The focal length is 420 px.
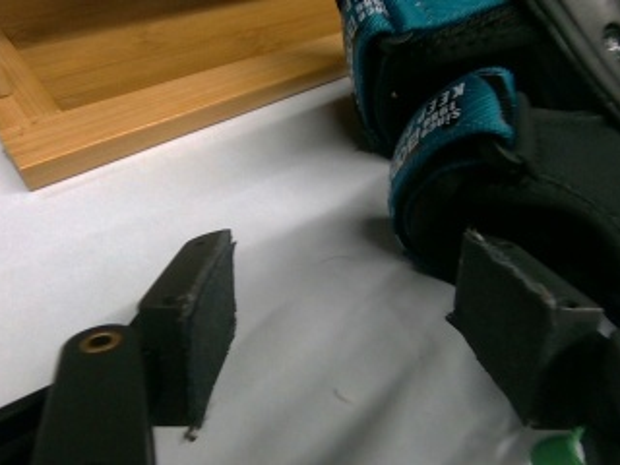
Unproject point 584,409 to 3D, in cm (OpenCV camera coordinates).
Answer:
(4.5, 2.9, 6.9)

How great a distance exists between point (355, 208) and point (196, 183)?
0.186ft

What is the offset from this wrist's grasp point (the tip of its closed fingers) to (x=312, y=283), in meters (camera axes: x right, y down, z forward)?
(-0.009, 0.008, 0.017)

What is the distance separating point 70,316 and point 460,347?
0.110 meters

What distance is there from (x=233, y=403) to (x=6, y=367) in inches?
2.19

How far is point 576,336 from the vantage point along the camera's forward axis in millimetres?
66

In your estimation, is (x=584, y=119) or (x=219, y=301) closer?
(x=219, y=301)

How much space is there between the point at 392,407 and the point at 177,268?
69 millimetres

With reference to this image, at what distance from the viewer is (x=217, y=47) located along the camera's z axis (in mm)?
189

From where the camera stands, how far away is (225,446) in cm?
9.9

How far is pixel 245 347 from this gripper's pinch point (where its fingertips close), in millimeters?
36

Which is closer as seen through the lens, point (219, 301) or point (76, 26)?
point (219, 301)

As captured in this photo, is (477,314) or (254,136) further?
(254,136)

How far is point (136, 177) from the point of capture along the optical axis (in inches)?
5.60

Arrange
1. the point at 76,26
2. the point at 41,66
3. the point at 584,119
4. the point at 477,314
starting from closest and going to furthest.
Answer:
the point at 477,314 → the point at 584,119 → the point at 41,66 → the point at 76,26

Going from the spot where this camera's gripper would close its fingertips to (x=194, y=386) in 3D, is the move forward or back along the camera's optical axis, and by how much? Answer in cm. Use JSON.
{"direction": "back", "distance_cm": 4.4}

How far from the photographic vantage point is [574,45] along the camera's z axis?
11.2 centimetres

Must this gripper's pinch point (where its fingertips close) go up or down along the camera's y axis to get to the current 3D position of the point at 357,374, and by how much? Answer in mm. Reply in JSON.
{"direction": "down", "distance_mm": 32}

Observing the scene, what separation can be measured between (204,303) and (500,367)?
0.187 ft

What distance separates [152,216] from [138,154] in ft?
0.093

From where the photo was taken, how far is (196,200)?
0.463ft

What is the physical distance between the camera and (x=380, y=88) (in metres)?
0.132

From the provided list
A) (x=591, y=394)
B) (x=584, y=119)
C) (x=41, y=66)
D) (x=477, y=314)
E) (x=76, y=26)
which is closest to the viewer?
(x=591, y=394)

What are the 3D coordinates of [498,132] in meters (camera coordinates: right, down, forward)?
(0.043, -0.023, 0.096)

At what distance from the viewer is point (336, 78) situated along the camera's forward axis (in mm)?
198

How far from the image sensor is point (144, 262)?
124 mm

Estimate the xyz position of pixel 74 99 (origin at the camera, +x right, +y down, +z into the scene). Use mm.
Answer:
(-85, -48, 151)
